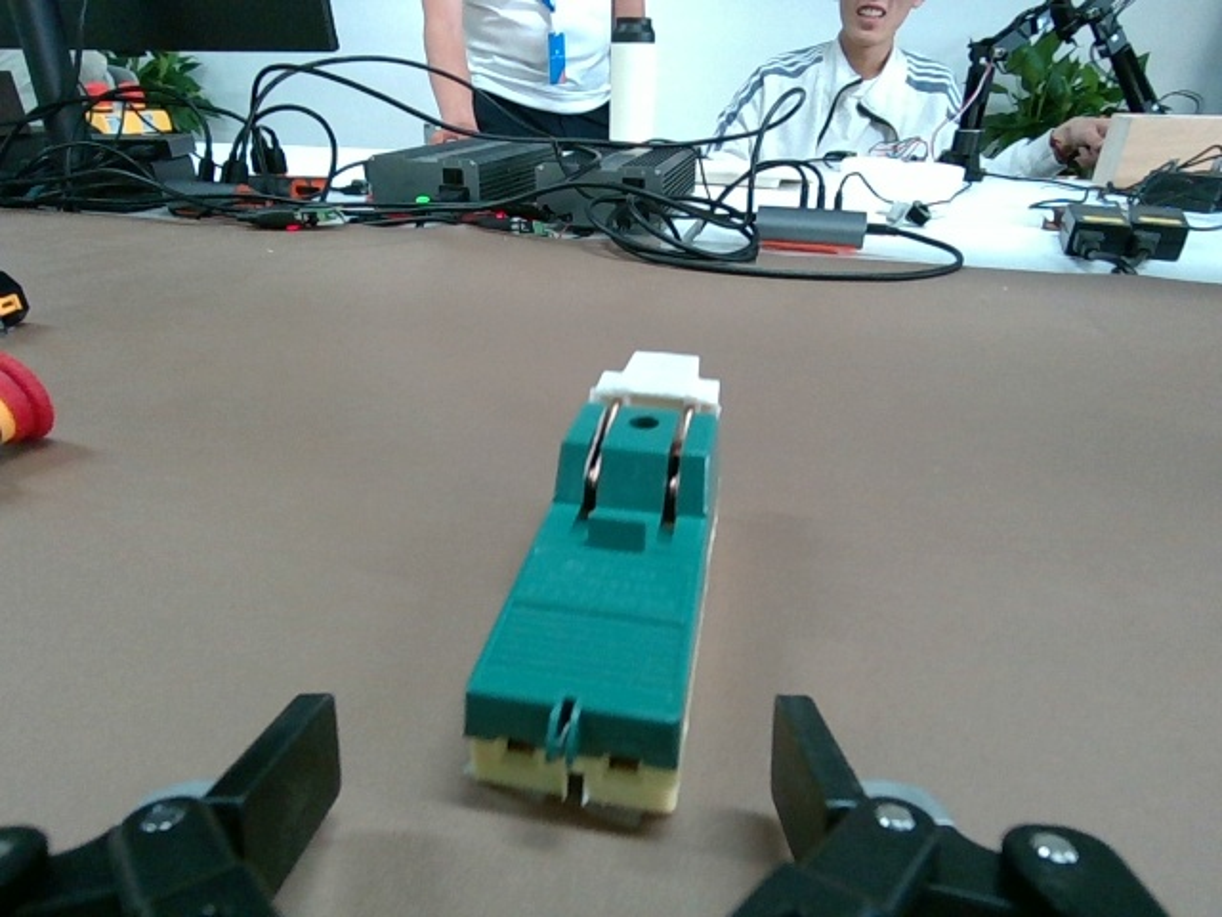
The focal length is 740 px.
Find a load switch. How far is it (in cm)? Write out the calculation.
Position in the image: (602, 612)
Edges: (520, 567), (704, 592)
Size in the image = sqrt((704 - 520)**2 + (592 - 567)**2) = 186 px
Real size ~ 4.4 cm
Distance = focal length * real size / size in the image = 740 * 4.4 / 186 = 17.5 cm
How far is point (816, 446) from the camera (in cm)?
30.0
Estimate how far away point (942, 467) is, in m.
0.29
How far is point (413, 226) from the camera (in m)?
0.68
